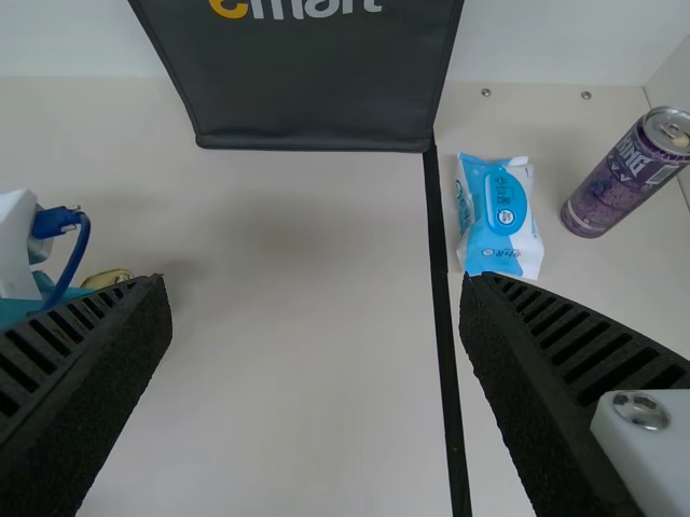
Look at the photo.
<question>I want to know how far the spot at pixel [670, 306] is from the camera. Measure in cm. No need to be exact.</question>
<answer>46 centimeters</answer>
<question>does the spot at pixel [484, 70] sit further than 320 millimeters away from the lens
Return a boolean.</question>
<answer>True</answer>
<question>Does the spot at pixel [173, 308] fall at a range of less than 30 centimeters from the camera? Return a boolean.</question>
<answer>False</answer>
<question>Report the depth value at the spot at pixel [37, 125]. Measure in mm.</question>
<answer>549 millimeters</answer>
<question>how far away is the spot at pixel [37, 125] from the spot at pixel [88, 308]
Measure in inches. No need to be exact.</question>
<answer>24 inches</answer>
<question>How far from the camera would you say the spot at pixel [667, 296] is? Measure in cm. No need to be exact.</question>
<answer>47 centimeters</answer>
